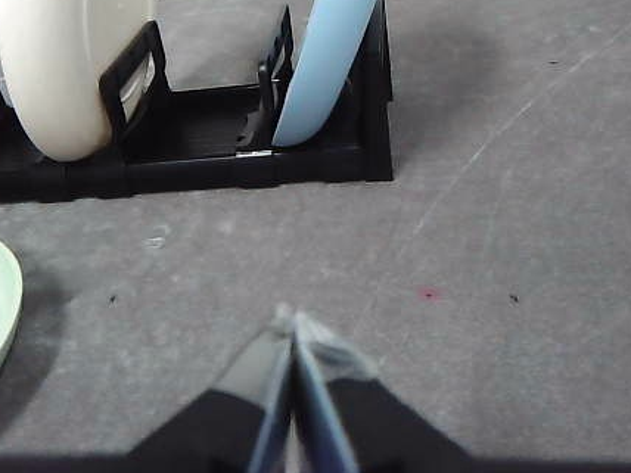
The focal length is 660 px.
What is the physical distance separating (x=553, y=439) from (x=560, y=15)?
1.352 ft

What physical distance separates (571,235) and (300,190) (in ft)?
0.499

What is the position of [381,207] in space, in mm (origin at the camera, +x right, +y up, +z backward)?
(37, 17, -371)

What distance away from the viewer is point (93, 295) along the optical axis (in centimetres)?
34.7

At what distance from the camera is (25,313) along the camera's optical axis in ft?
1.130

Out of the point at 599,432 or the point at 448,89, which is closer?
the point at 599,432

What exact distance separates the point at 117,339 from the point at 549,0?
0.470 m

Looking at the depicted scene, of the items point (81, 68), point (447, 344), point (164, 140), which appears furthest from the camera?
point (164, 140)

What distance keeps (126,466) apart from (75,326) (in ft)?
0.957

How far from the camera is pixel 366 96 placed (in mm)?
380

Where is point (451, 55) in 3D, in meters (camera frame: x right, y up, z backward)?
(0.107, 0.143, -0.519)

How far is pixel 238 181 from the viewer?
0.408 m

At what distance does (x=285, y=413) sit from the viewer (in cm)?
11.7

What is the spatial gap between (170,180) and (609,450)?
11.19 inches

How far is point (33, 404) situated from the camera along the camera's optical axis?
0.293 m

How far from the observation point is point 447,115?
0.442 metres

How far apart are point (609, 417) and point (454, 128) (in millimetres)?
226

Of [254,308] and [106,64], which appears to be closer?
[254,308]

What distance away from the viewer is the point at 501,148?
1.316 ft

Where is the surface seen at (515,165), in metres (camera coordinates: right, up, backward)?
(0.114, 0.041, -0.383)

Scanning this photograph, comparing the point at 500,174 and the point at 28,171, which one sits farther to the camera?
the point at 28,171

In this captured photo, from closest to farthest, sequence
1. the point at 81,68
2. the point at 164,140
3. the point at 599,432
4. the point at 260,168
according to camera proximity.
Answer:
the point at 599,432
the point at 81,68
the point at 260,168
the point at 164,140

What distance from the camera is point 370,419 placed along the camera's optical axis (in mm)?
90
